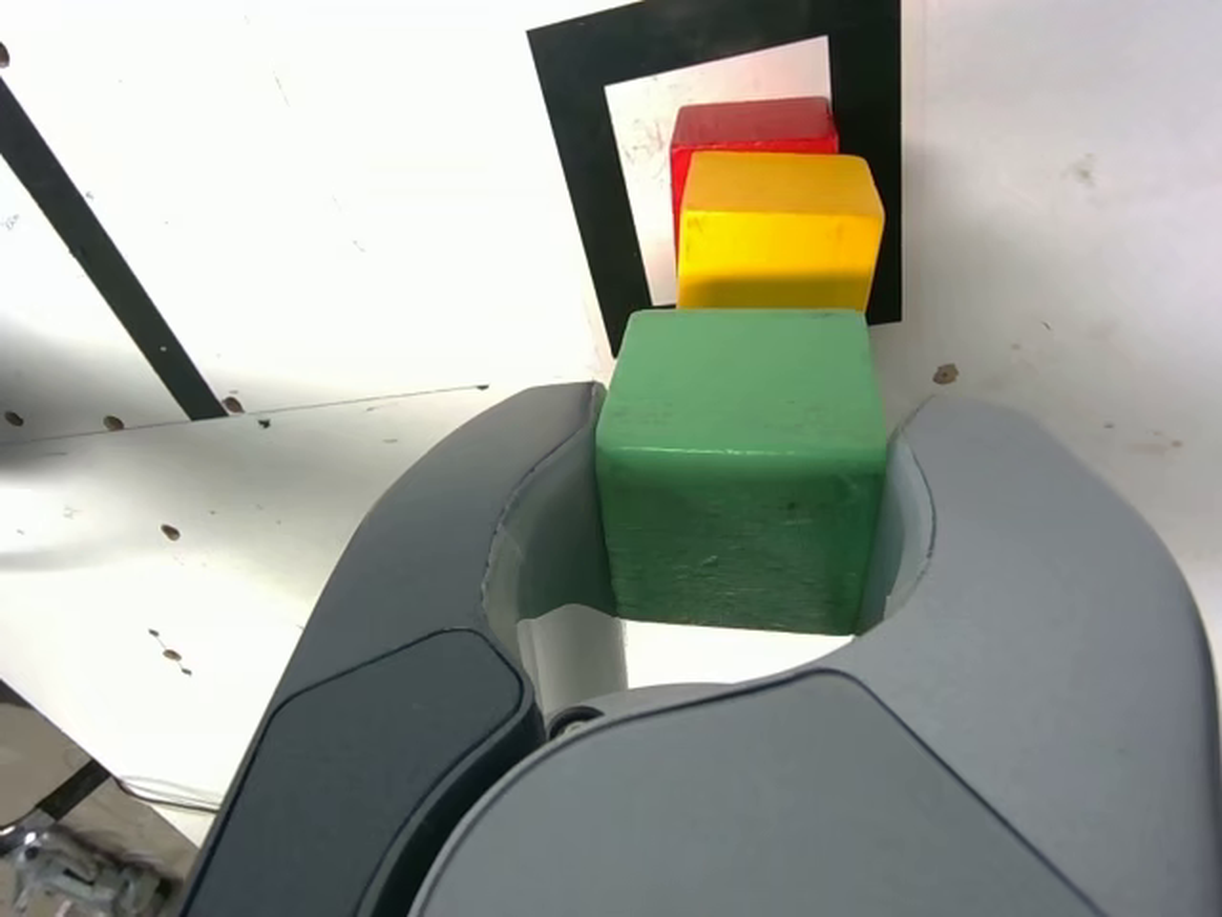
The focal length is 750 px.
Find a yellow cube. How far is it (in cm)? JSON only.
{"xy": [783, 228], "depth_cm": 14.8}
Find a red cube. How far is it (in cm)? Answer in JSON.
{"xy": [774, 125], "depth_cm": 18.6}
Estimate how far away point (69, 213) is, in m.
0.26
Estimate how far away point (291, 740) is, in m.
0.07
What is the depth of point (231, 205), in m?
0.25
